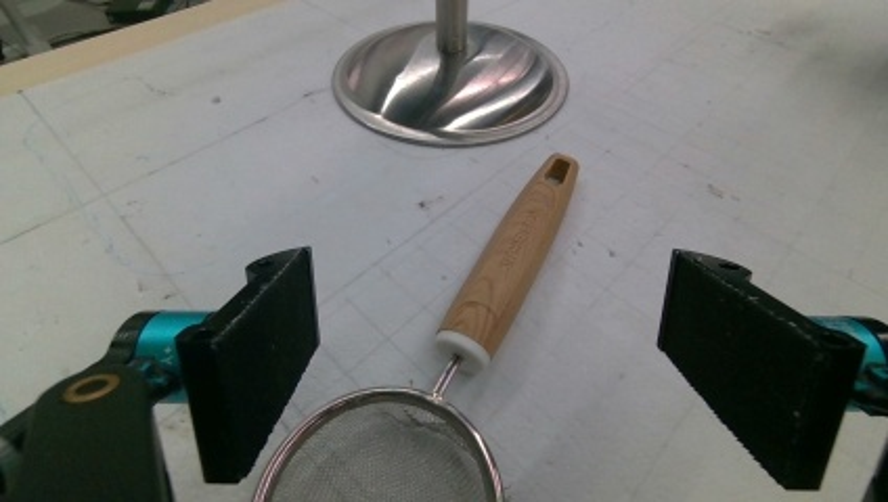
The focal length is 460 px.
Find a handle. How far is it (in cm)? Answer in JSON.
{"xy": [484, 308], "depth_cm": 15.9}
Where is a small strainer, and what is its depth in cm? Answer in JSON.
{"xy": [390, 444], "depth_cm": 14.8}
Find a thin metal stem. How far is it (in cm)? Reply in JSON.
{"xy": [451, 26], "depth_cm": 26.4}
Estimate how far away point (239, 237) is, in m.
0.20
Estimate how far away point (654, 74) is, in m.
0.30
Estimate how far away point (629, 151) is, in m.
0.25
